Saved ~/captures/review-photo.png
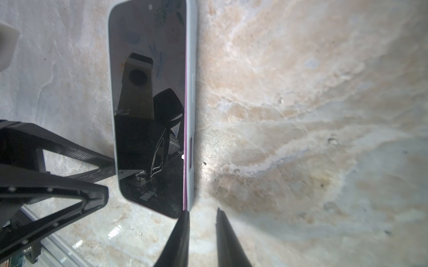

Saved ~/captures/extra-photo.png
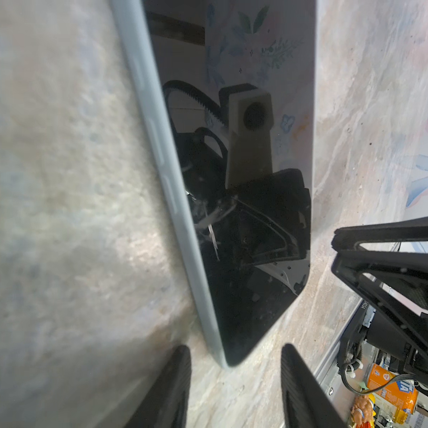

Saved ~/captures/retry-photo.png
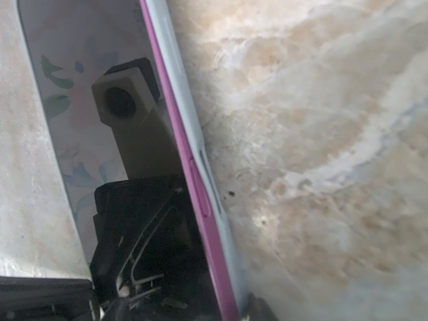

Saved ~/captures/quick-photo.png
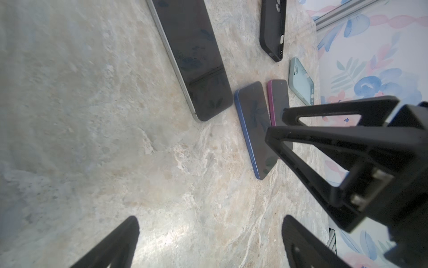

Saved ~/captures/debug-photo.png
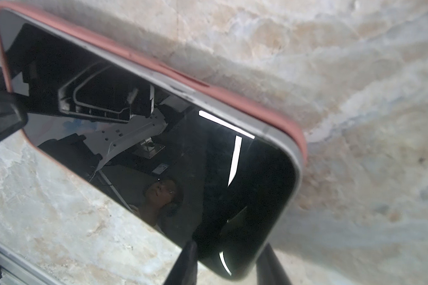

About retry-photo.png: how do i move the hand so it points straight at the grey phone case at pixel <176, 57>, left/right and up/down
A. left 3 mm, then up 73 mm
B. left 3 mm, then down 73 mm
A. left 3 mm, then up 73 mm
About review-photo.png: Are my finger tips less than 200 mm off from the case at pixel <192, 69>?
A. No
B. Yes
B. Yes
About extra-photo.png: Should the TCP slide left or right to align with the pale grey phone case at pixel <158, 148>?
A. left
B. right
A. left
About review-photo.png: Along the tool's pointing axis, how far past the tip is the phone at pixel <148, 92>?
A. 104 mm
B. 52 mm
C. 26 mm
B. 52 mm
